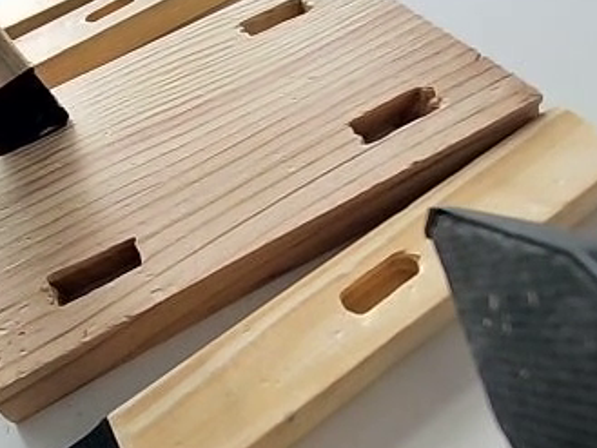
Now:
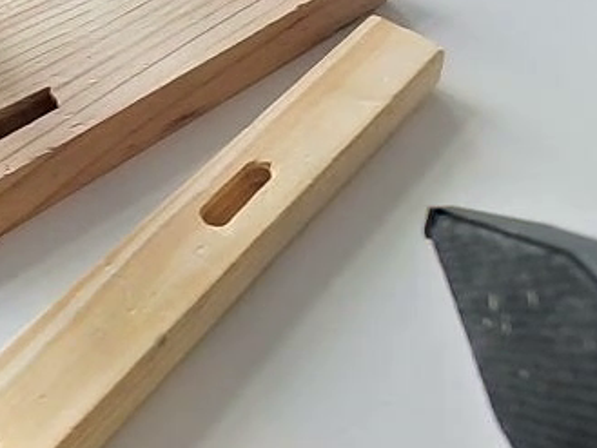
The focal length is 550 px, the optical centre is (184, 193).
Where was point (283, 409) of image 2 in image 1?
out of view
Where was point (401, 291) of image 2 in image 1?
hidden
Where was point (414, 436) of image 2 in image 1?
out of view
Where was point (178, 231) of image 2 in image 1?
[317, 310]
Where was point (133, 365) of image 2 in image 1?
[261, 435]
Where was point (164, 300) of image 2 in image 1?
[296, 378]
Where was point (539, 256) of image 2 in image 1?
on the gripper
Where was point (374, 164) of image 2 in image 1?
hidden
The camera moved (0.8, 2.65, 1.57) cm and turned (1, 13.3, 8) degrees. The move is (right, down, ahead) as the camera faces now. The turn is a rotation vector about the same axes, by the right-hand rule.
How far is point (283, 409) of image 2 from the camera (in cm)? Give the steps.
Same point in image 1: out of view, so can't triangulate
Depth by eye ≈ 15.4 cm
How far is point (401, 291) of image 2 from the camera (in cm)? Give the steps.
Same point in image 1: hidden, so can't triangulate
Depth by eye ≈ 17.0 cm
